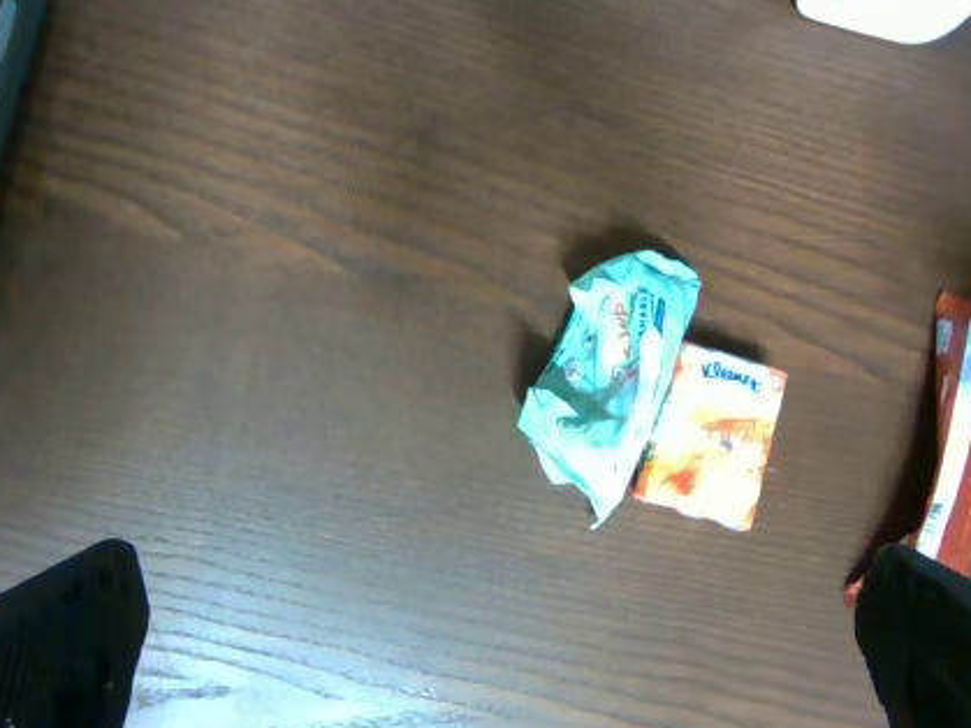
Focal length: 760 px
1. Estimate the straight-line distance from the gripper tips to the teal packet @ (587, 423). In cm, please. Number only.
21.6
